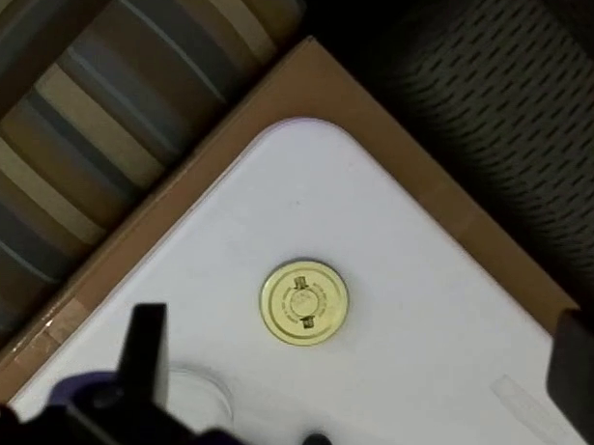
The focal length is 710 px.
Is the breadth of the yellow-green jar lid near column 303, row 302 smaller than 2 inches? (yes/no) Answer: no
